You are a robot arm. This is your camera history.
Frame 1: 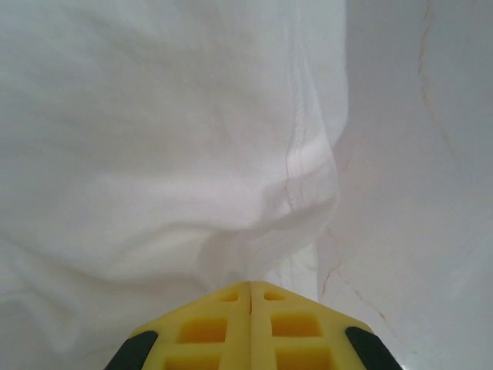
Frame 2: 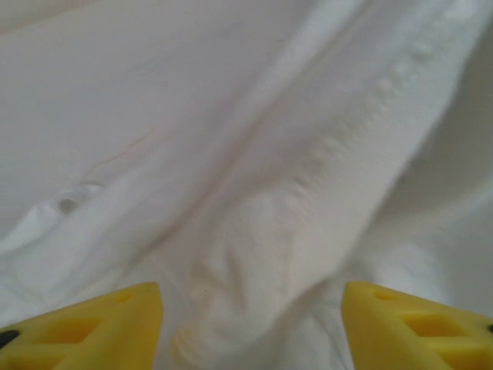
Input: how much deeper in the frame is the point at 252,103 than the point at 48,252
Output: 6.4 cm
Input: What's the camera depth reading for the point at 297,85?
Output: 31.8 cm
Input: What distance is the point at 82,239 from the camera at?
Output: 24.7 cm
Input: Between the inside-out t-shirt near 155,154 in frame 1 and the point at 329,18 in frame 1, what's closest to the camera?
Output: The inside-out t-shirt near 155,154 in frame 1
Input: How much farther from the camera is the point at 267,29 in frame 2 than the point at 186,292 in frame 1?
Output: 21.8 cm
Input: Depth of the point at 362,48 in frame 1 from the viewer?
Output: 24.2 cm
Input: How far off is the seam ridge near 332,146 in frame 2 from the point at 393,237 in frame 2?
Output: 8.9 cm
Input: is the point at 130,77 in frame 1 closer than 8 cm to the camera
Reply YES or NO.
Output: NO
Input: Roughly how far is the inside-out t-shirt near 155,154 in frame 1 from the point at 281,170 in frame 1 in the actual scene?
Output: 7.7 cm
